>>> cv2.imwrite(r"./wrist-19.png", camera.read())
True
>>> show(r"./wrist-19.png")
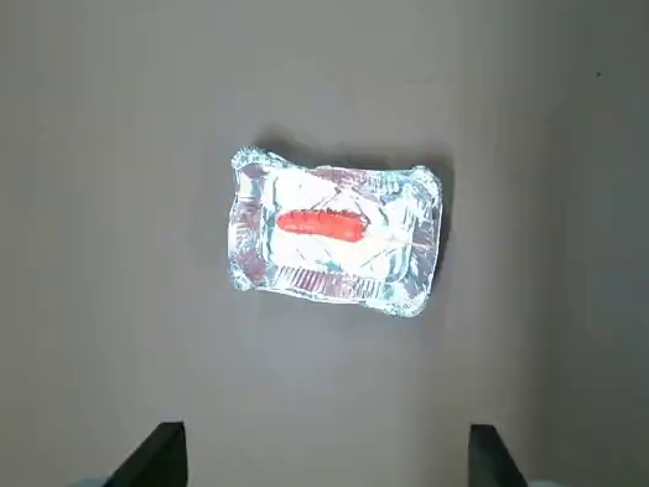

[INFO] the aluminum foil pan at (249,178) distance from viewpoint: 0.521 metres.
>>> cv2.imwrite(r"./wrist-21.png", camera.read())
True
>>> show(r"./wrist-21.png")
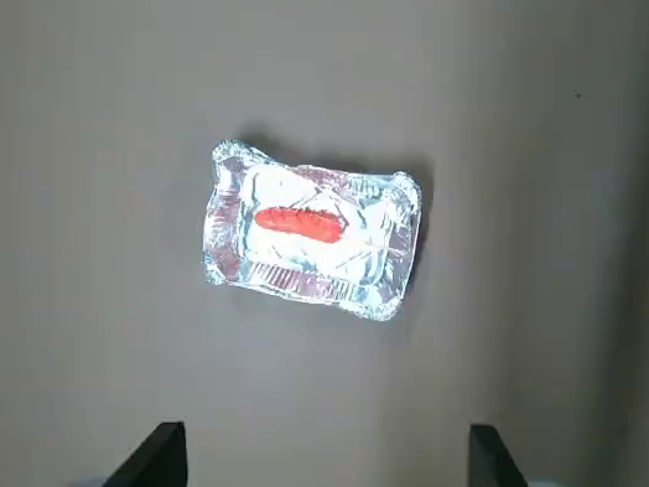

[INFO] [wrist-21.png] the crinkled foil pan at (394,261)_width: 0.146 metres.
